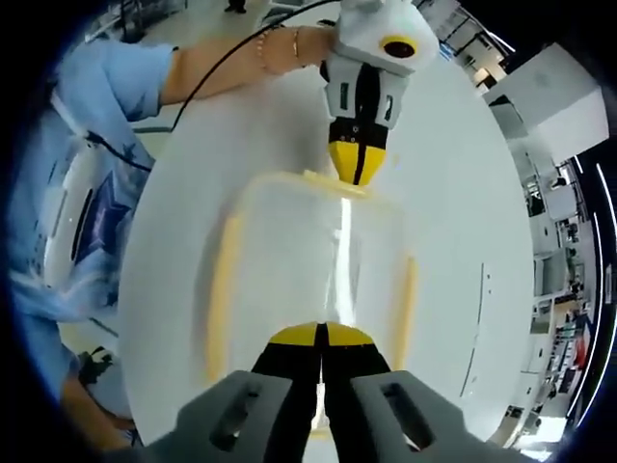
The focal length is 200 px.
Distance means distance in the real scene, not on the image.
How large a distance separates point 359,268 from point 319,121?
0.688 feet

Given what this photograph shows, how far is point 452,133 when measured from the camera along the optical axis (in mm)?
395

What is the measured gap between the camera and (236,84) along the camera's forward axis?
213mm

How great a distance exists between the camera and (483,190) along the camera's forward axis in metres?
0.39

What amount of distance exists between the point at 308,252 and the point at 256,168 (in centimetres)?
11.2

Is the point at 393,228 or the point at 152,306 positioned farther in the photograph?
the point at 393,228

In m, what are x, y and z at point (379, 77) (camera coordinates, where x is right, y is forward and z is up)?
(0.054, 0.138, 0.143)

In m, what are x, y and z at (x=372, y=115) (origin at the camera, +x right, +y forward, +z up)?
(0.047, 0.155, 0.107)

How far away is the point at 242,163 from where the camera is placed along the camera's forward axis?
0.21 m

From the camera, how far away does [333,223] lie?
9.10 inches

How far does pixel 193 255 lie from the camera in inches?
6.93

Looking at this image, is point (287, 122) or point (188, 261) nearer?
point (188, 261)

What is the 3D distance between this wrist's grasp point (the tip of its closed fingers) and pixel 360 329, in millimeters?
108

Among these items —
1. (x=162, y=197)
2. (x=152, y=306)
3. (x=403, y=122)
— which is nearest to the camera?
(x=152, y=306)

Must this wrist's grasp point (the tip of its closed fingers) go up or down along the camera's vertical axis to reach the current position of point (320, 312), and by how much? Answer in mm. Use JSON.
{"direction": "down", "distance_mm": 26}

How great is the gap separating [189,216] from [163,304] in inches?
3.85

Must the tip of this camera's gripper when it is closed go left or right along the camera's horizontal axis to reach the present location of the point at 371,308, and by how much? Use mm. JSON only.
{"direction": "right", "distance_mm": 49}

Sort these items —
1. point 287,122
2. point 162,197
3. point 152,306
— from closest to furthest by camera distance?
point 152,306
point 162,197
point 287,122

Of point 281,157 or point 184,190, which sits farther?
point 281,157

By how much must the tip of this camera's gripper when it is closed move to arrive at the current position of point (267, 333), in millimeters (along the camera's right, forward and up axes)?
(-64, 55, -44)

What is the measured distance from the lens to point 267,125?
233 millimetres

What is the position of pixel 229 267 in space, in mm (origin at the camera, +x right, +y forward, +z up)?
(-90, 186, -33)

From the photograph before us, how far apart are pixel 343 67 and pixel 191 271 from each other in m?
0.24

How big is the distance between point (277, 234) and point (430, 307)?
23.6 cm

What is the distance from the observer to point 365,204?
251mm

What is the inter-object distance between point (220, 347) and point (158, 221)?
148 mm

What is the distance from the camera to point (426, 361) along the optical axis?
0.768ft
